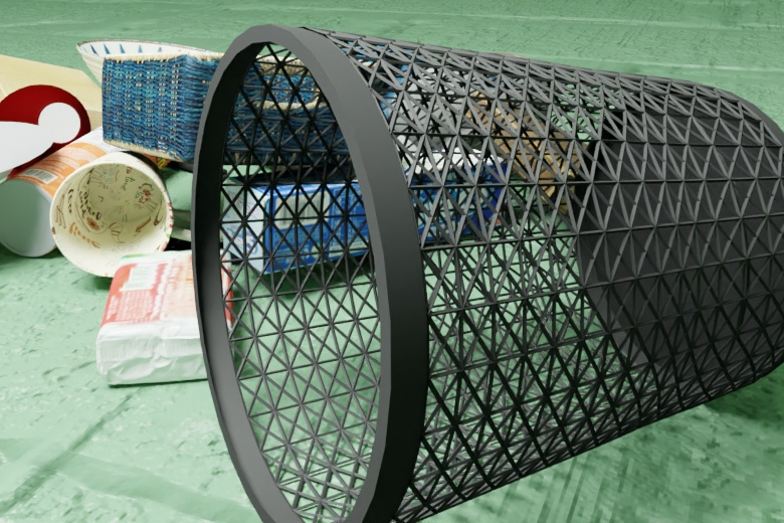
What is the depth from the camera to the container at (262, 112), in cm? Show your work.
Opposite edges: (102, 128), (341, 130)
Physical span across the line of sight ≈ 17.2 cm
Span in pixels = √((341 - 102)² + (130 - 128)²) = 239 px
Focal length ≈ 920 px
Depth = focal length × physical span / span in pixels = 920 × 17.2 / 239 = 66.2 cm
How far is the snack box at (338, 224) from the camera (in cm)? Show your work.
Opposite edges: (221, 224), (503, 195)
Physical span across the line of sight ≈ 20.5 cm
Span in pixels = √((503 - 221)² + (224 - 195)²) = 283 px
Depth = focal length × physical span / span in pixels = 920 × 20.5 / 283 = 66.6 cm
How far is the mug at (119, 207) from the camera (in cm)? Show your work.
Opposite edges: (54, 241), (165, 185)
Physical span across the line of sight ≈ 9.0 cm
Span in pixels = √((165 - 54)² + (241 - 185)²) = 124 px
Depth = focal length × physical span / span in pixels = 920 × 9.0 / 124 = 66.8 cm
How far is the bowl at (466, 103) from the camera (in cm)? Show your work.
Opposite edges: (381, 105), (577, 113)
Physical span across the line of sight ≈ 17.4 cm
Span in pixels = √((577 - 381)² + (113 - 105)²) = 196 px
Depth = focal length × physical span / span in pixels = 920 × 17.4 / 196 = 81.7 cm
